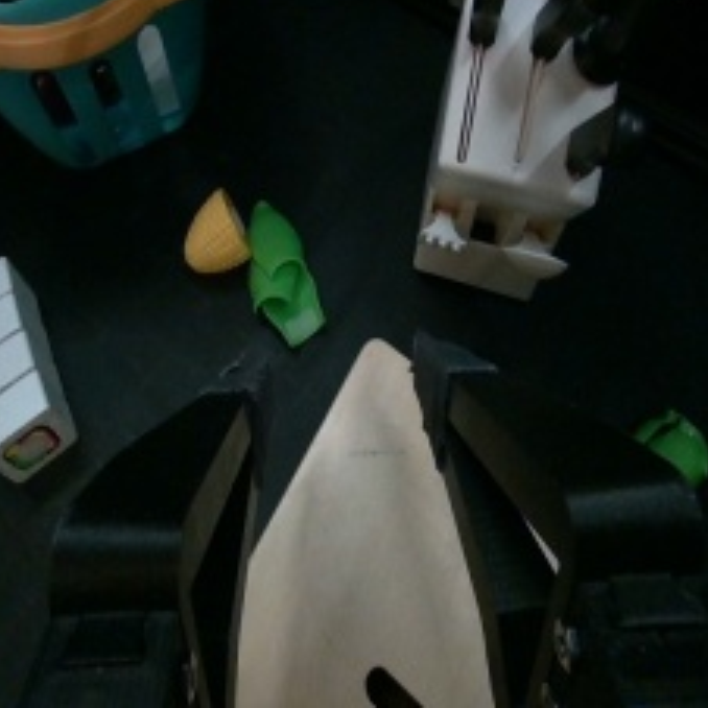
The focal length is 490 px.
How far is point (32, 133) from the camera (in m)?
0.307
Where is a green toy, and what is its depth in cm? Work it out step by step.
Position in the image: (270, 258)
Edge pixels: (248, 285), (304, 264)
Size in the image = √((304 − 248)² + (285 − 264)²) = 60 px
Actual size ≈ 3.6 cm
Distance = focal length × actual size ÷ size in the image = 490 × 3.6 ÷ 60 = 29.4 cm
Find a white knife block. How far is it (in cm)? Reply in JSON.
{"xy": [515, 145], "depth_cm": 21.9}
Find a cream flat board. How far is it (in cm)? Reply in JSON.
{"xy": [377, 549], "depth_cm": 15.7}
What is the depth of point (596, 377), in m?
0.291
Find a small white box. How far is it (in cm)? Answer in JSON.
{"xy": [4, 371], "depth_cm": 26.3}
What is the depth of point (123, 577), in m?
0.071
